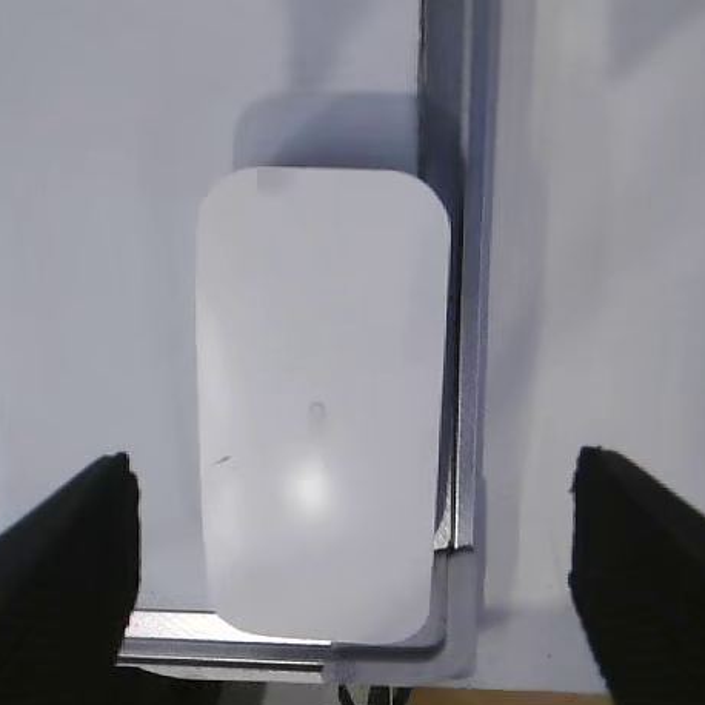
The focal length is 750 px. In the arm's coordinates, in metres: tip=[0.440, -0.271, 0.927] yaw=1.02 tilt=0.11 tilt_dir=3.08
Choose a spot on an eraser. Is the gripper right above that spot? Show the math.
Eraser: at (322, 408)
Where the gripper would land: (361, 351)
Gap right in the picture: about -0.009 m
Gap up in the picture: about -0.015 m
Picture right, in the arm's axes = (cos(yaw), sin(yaw)) = (cos(1.02), sin(1.02)) = (0.523, 0.852)
Picture up, in the arm's axes = (-sin(yaw), cos(yaw)) = (-0.852, 0.523)
Move = gap right * picture right + gap up * picture up = -0.009 * (0.523, 0.852) + (-0.015) * (-0.852, 0.523) = (0.008, -0.016) m
Goal = tip + move = (0.440, -0.271) + (0.008, -0.016) = (0.448, -0.287) m
Length of the move = sqrt(0.008^2 + (-0.016)^2) = 0.018 m
Lined up (within 0.02 m)? 0.018 < 0.02, so yes
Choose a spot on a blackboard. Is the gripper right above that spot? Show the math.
Blackboard: at (48, 307)
Where the gripper would land: (361, 351)
Gap right in the picture: about -0.096 m
Gap up in the picture: about -0.001 m
Picture right, in the arm's axes = (cos(yaw), sin(yaw)) = (cos(1.02), sin(1.02)) = (0.523, 0.852)
Picture up, in the arm's axes = (-sin(yaw), cos(yaw)) = (-0.852, 0.523)
Move = gap right * picture right + gap up * picture up = -0.096 * (0.523, 0.852) + (-0.001) * (-0.852, 0.523) = (-0.049, -0.082) m
Goal = tip + move = (0.440, -0.271) + (-0.049, -0.082) = (0.391, -0.353) m
Length of the move = sqrt((-0.049)^2 + (-0.082)^2) = 0.096 m
Lined up (within 0.02 m)? 0.096 >= 0.02, so no
